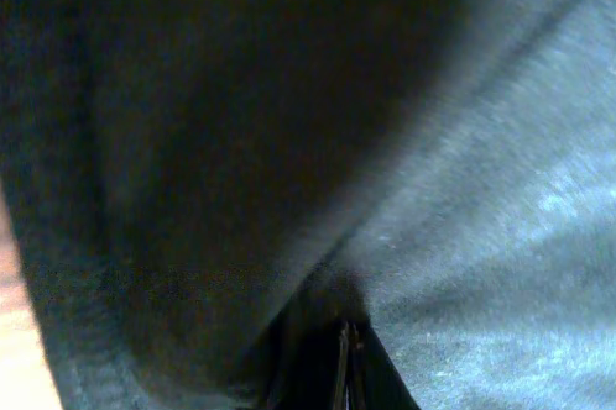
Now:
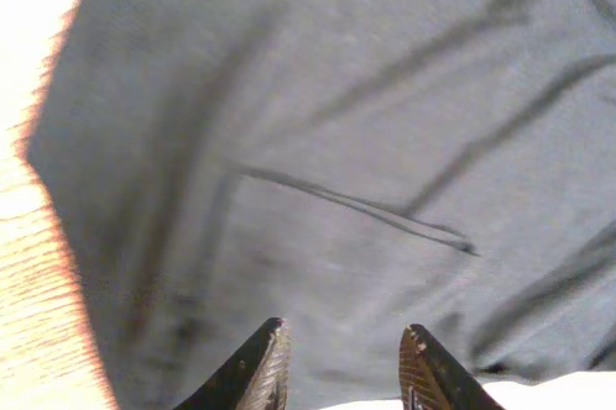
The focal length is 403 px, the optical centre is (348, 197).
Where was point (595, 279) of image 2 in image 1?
out of view
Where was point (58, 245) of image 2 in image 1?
out of view
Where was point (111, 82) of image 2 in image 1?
out of view
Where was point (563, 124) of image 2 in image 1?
out of view
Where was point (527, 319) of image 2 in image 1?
out of view
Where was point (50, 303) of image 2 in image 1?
out of view
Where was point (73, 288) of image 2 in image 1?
out of view
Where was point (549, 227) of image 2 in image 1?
out of view
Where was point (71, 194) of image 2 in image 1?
out of view
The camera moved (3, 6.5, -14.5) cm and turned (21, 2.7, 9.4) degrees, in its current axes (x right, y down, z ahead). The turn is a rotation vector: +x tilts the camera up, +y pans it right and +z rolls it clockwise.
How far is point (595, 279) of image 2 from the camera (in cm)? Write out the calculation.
In image 1: out of view, so can't triangulate
Estimated depth ~ 30.8 cm
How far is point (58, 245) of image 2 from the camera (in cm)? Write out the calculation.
In image 1: out of view, so can't triangulate
Estimated depth ~ 19.3 cm
